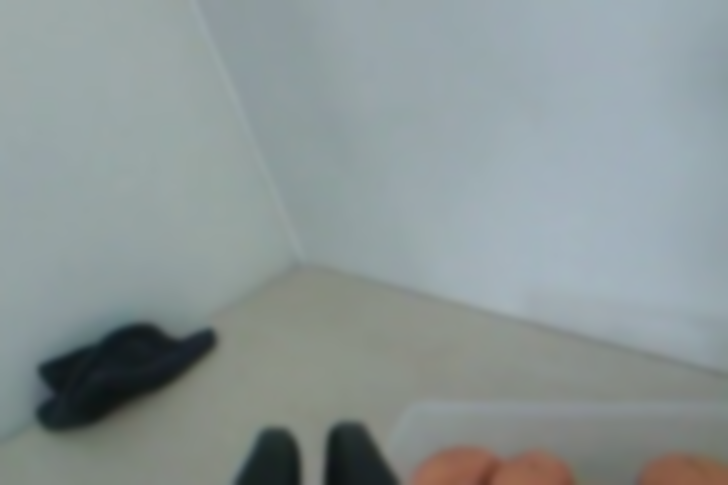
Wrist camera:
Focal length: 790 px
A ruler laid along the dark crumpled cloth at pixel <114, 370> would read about 0.212 metres.
